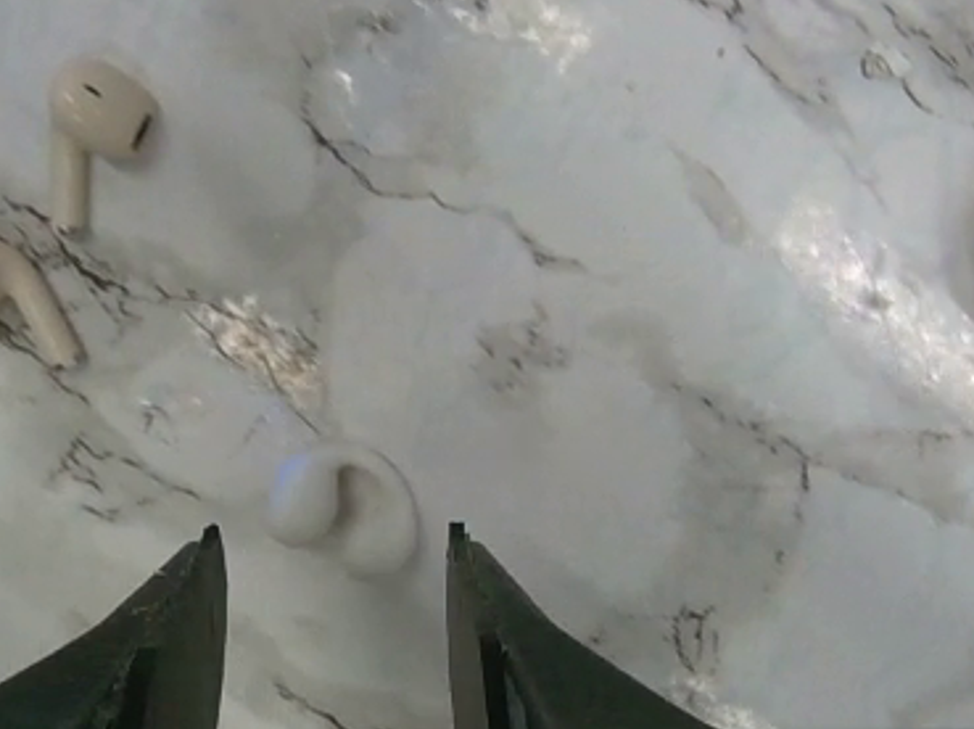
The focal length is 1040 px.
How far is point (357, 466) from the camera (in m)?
0.194
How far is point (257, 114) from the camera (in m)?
0.184
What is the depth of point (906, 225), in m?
0.170
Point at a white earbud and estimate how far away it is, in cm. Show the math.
Location: (344, 474)
Edges: (277, 475), (416, 535)
Span in the image = sqrt((416 - 277)**2 + (535 - 475)**2) = 151 px
True span ~ 2.8 cm
Distance = focal length * true span / span in the image = 1040 * 2.8 / 151 = 19.3 cm
